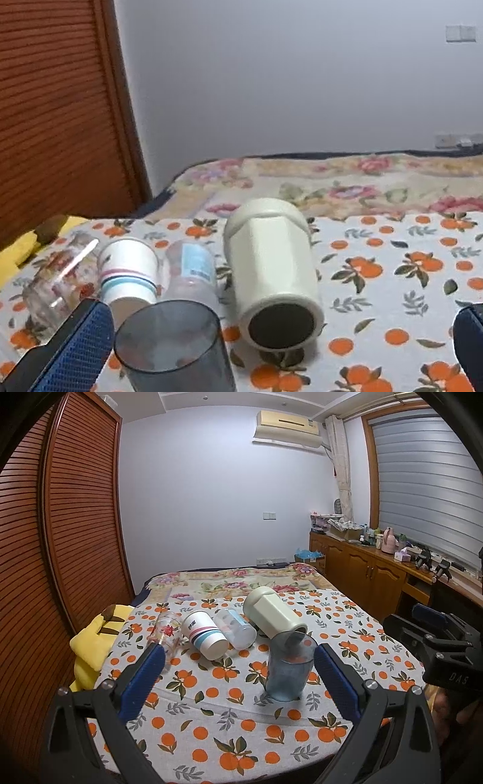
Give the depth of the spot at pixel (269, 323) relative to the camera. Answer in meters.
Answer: Approximately 0.31 m.
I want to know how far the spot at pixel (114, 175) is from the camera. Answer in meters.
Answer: 1.44 m.
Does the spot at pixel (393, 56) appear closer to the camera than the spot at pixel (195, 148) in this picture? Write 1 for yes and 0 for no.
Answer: 1
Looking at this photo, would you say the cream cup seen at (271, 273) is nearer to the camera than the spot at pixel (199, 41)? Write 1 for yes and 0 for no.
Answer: 1
